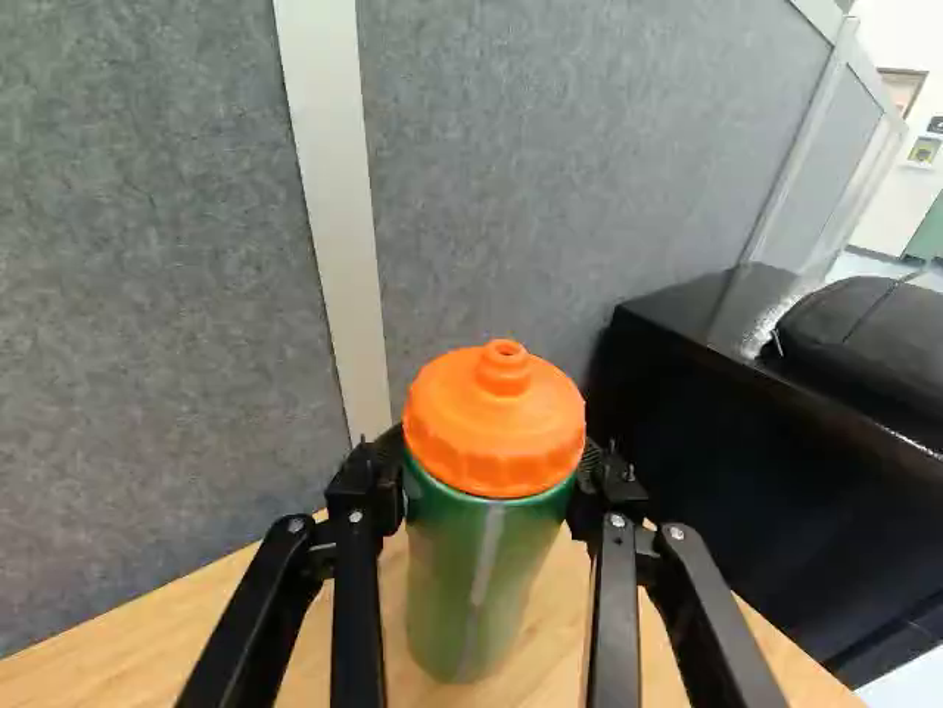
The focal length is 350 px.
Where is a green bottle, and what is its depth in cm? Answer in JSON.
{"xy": [492, 413], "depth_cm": 10.8}
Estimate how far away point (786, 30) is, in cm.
44.0
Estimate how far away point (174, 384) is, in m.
0.216
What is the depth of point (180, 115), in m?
0.163
